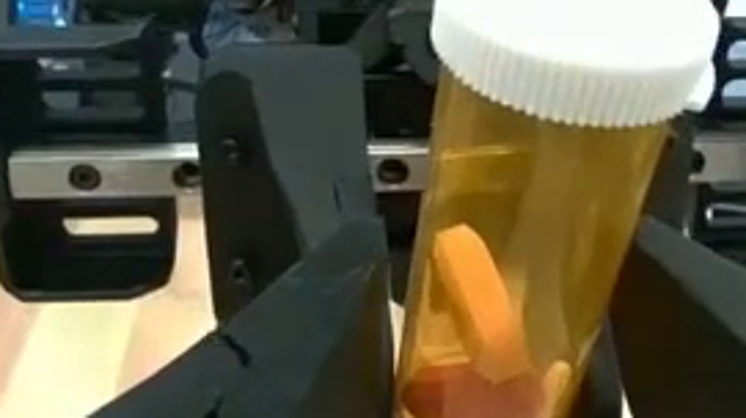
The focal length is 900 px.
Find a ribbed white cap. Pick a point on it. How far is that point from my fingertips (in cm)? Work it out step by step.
Where the fingertips would meet: pixel (496, 257), depth ≈ 11.0 cm
Ribbed white cap: pixel (573, 28), depth ≈ 7.9 cm
Forward = object depth - fingertip depth = 7.9 - 11.0 = -3.1 cm
Right of the fingertips ≈ 0.4 cm
Down from the fingertips ≈ -2.6 cm
Straight-line distance = √(forward² + right² + down²) = √((-3.1)² + 0.4² + (-2.6)²) = 4.1 cm
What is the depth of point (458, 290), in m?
0.09
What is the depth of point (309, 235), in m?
0.14
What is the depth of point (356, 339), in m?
0.08
